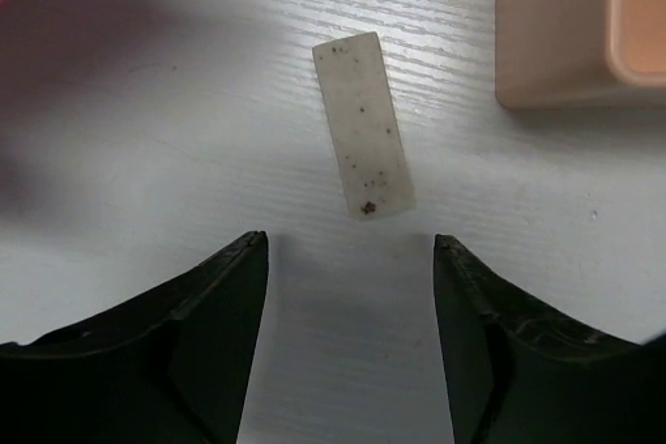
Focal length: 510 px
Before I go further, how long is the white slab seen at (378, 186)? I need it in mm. 54 millimeters
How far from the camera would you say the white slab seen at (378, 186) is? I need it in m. 0.156 meters
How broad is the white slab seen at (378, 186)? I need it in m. 0.019 meters
